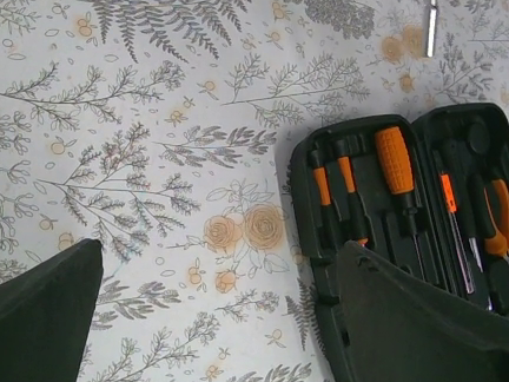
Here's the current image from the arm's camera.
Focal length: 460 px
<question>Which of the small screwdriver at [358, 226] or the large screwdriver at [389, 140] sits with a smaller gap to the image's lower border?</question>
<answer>the small screwdriver</answer>
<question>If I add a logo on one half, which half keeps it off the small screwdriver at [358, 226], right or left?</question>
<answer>left</answer>
